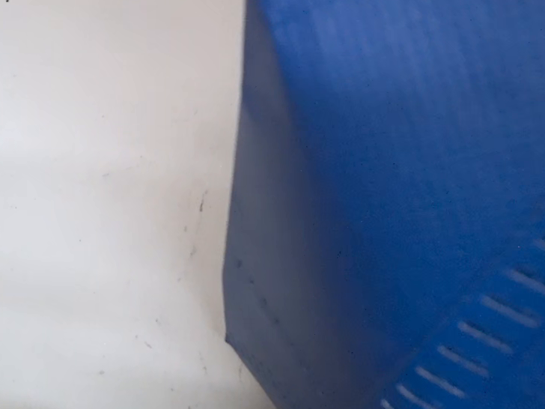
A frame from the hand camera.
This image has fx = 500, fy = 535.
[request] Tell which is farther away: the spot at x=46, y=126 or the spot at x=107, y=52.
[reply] spot at x=107, y=52
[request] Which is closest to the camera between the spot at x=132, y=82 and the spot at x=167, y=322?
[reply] spot at x=167, y=322
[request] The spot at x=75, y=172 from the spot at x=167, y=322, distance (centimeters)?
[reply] 8.5
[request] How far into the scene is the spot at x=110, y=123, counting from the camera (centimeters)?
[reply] 24.2
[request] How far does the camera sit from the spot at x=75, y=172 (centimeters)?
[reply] 21.8
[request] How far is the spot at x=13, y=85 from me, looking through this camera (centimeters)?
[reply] 25.2
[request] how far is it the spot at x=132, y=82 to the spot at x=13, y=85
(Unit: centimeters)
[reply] 6.5
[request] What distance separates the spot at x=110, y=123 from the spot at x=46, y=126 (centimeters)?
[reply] 3.3
